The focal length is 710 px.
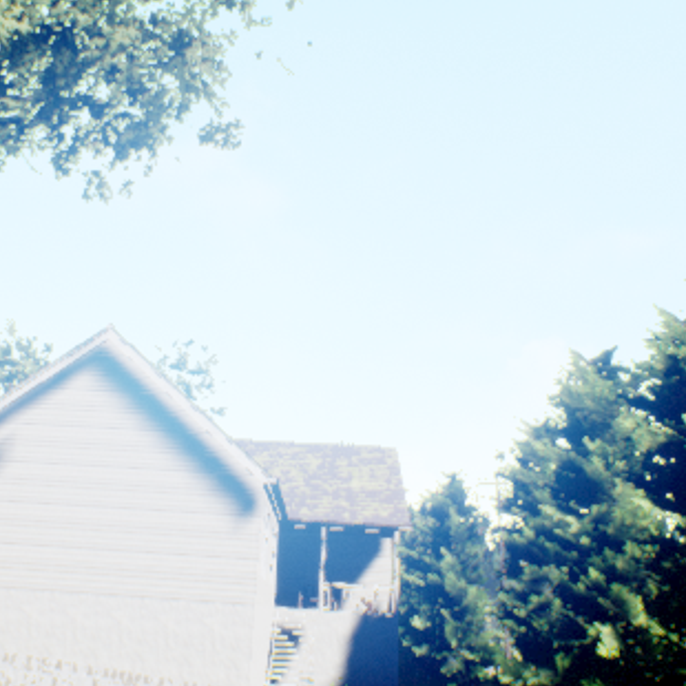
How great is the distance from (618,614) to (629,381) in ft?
20.4

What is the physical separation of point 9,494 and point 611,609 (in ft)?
55.0

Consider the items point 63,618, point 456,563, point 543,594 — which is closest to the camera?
point 63,618

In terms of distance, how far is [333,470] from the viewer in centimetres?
3407

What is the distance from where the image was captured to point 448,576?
1626 inches

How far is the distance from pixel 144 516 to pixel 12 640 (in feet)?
15.6

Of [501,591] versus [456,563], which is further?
[456,563]

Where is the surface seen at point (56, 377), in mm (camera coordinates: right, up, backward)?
(-9117, -1075, -21566)

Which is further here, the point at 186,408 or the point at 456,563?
the point at 456,563

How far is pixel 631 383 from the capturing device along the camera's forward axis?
70.0 ft

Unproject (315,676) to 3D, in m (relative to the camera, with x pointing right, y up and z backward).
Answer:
(-1.26, -12.92, -28.25)

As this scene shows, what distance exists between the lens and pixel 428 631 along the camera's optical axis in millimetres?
41756

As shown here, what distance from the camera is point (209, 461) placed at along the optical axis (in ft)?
68.7

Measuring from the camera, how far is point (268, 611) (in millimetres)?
26075

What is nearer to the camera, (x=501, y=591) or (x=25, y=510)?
(x=25, y=510)

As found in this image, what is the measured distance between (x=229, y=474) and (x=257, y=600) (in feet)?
12.0

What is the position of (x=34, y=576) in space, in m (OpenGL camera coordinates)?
(-8.82, -6.59, -19.55)

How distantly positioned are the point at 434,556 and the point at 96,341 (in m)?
28.4

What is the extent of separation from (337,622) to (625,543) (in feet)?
43.9

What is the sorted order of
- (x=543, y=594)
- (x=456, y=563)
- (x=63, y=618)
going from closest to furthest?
(x=63, y=618) < (x=543, y=594) < (x=456, y=563)

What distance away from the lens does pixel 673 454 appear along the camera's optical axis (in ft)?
52.0

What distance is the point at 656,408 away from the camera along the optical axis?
15961mm

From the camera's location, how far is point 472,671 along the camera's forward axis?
129 ft
